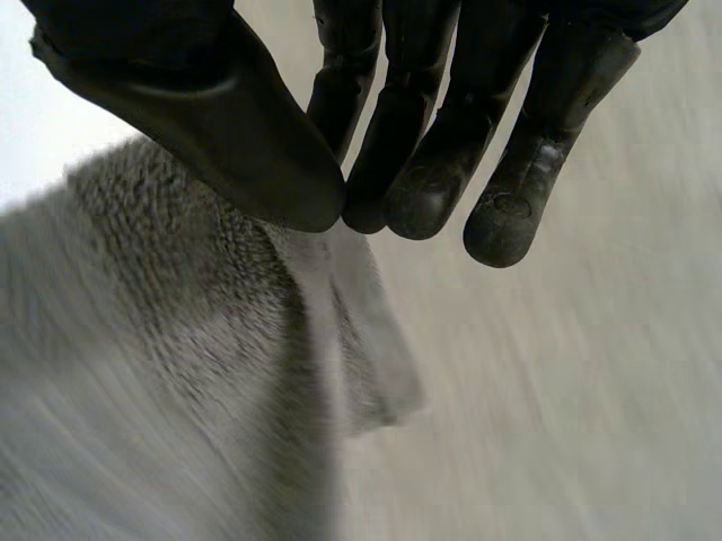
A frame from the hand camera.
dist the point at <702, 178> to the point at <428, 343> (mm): 358
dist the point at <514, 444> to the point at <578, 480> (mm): 77
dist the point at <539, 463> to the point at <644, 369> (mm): 160
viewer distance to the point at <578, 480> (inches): 19.8
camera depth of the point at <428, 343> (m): 0.553
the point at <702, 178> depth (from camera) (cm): 48.8
